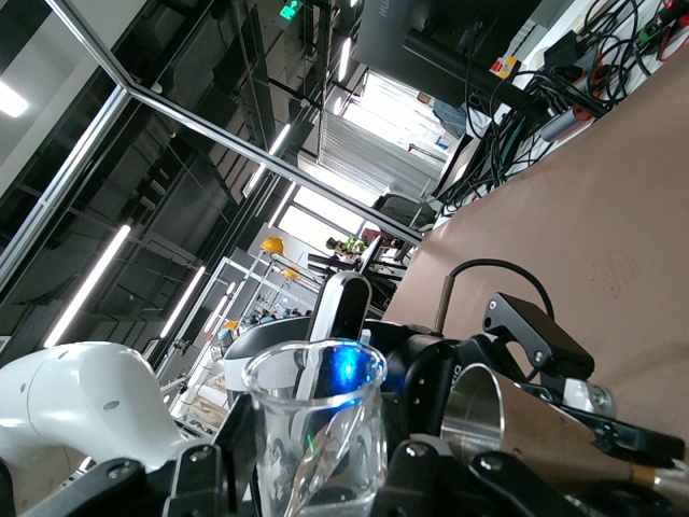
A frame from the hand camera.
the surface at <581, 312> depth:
38.7 centimetres
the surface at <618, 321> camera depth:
33.7 centimetres
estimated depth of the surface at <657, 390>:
27.1 centimetres
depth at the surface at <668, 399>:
26.0 centimetres
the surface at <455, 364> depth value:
27.0 centimetres
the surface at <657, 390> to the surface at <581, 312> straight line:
12.3 centimetres
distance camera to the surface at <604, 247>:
40.7 centimetres
